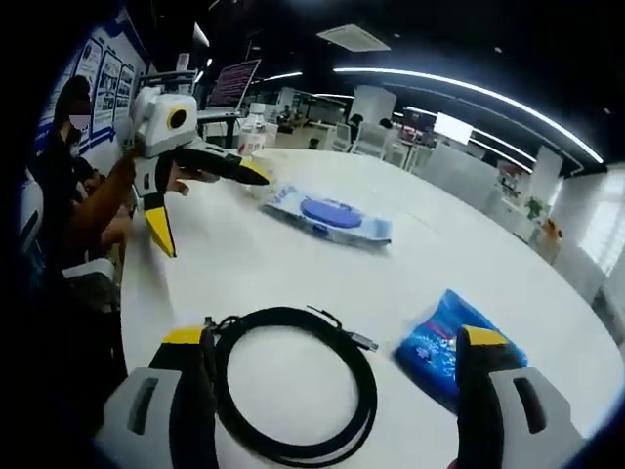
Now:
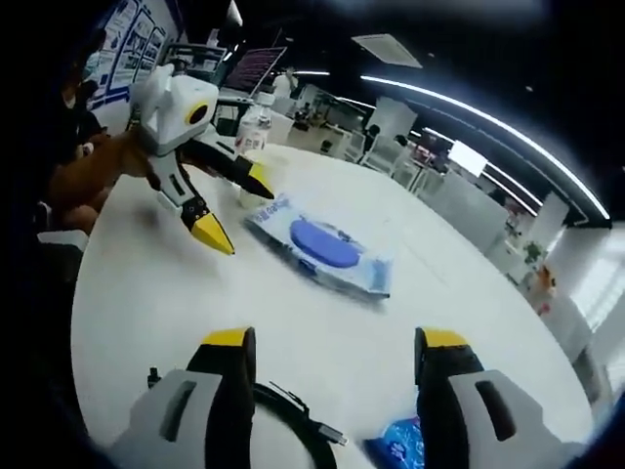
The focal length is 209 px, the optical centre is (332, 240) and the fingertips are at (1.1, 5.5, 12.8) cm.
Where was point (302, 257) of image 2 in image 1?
[315, 223]
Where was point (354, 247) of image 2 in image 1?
[355, 213]
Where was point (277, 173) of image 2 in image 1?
[278, 166]
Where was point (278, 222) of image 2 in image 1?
[290, 202]
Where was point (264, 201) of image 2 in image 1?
[271, 189]
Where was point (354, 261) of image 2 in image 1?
[357, 222]
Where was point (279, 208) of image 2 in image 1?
[288, 193]
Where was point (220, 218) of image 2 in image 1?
[240, 209]
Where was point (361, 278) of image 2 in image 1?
[365, 232]
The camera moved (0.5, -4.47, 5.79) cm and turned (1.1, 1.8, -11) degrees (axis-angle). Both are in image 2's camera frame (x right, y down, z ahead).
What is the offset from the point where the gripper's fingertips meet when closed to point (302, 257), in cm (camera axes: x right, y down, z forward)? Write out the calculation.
In image 1: (315, 223)
Lens distortion: small
With the camera's turn undone = (315, 223) rotated by (-1.1, -1.8, 11) degrees = (312, 223)
Disparity in y = 223 - 257 = -34 px
Pixels from centre = 223 - 240 = -17 px
Depth = (focal length * move down - pixels from centre * move ahead) / disparity = (209 * (-4.47) - (-17) * 5.79) / (-34) = (-934.23 - (-98.43)) / (-34) = -835.8 / (-34) = 24.6 cm
Right of the camera = (x - centre x) * depth / focal length = (302 - 332) * 24.6 / 209 = -3.5 cm
Down from the camera = (y - centre y) * depth / focal length = (257 - 240) * 24.6 / 209 = 2.0 cm
From the fingertips = (right, down, depth) - fingertips = (-3.5, 2.0, 24.6) - (1.1, 5.5, 12.8) = (-4.6, -3.5, 11.8) cm
Would the fingertips close on that exact spot? no
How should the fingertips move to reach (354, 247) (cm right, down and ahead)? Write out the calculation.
In image 1: (355, 213)
Lens distortion: small
With the camera's turn undone = (355, 213) rotated by (-1.1, -1.8, 11) degrees = (353, 221)
Disparity in y = 221 - 247 = -26 px
Pixels from centre = 221 - 240 = -19 px
Depth = (focal length * move down - pixels from centre * move ahead) / disparity = (209 * (-4.47) - (-19) * 5.79) / (-26) = (-934.23 - (-110.01)) / (-26) = -824.22 / (-26) = 31.7 cm
Right of the camera = (x - centre x) * depth / focal length = (354 - 332) * 31.7 / 209 = 3.3 cm
Down from the camera = (y - centre y) * depth / focal length = (247 - 240) * 31.7 / 209 = 1.1 cm
From the fingertips = (right, down, depth) - fingertips = (3.3, 1.1, 31.7) - (1.1, 5.5, 12.8) = (2.2, -4.4, 18.9) cm
Would the fingertips close on that exact spot? no
